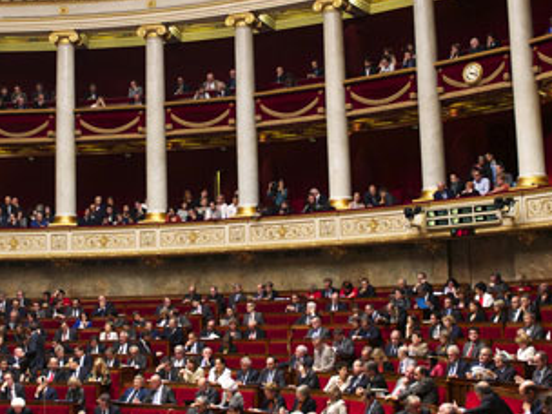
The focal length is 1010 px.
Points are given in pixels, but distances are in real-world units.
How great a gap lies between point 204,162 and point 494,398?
845 inches

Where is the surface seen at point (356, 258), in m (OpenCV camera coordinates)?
(1.99, 1.27, 25.23)

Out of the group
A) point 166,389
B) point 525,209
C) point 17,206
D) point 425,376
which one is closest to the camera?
point 425,376

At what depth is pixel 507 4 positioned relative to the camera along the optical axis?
25547mm

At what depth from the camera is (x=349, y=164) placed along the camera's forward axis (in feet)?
93.8

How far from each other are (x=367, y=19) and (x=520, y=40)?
7.74m

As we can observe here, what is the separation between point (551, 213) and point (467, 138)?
7361 millimetres

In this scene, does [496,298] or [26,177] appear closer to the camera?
[496,298]

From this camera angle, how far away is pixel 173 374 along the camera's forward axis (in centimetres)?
1901

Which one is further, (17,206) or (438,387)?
(17,206)

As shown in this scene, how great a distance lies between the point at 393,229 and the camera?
78.1ft

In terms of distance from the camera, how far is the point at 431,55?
24.7 m

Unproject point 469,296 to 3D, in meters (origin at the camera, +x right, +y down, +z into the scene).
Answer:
(3.72, 1.72, 19.74)

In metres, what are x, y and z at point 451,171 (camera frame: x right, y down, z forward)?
(4.87, -1.00, 28.27)

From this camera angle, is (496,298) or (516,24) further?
(516,24)

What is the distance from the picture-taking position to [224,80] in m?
31.5

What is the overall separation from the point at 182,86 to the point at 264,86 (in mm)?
3067

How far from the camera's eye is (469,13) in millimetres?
27609

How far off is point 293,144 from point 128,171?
5564 mm

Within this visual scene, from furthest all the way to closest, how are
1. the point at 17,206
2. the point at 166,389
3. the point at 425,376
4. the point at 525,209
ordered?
the point at 17,206 > the point at 525,209 > the point at 166,389 > the point at 425,376

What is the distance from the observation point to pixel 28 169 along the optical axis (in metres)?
32.6

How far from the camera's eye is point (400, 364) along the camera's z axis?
51.4ft

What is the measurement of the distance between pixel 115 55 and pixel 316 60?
6916 millimetres
